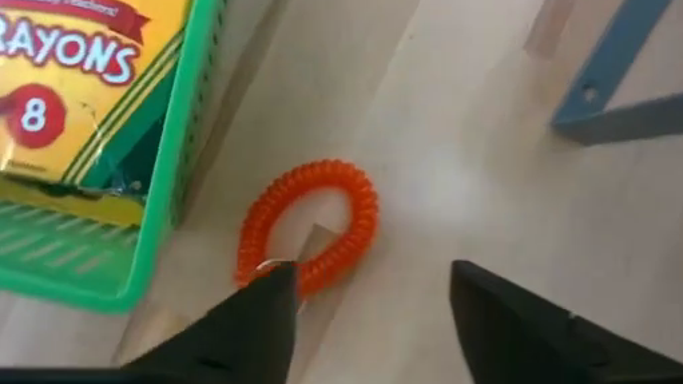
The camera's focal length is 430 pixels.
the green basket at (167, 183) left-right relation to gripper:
Left
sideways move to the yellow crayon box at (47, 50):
Left: 9.4cm
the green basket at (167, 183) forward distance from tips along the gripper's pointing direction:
0.8cm
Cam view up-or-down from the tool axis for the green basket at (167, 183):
Up
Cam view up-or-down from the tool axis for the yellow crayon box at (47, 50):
Up
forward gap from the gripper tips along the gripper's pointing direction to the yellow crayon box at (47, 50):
3.4cm
